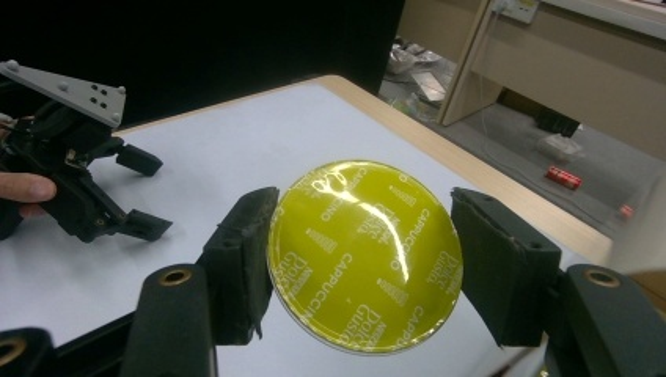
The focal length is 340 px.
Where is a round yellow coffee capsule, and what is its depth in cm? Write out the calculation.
Position in the image: (365, 252)
Endpoints: (269, 257), (461, 257)
Apparent span = 461 − 269 = 192 px
True span ≈ 4.9 cm
Distance from the camera = focal length × true span / apparent span = 340 × 4.9 / 192 = 8.7 cm
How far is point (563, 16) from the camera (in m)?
1.252
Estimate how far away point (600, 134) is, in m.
1.999
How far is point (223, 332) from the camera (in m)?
0.073
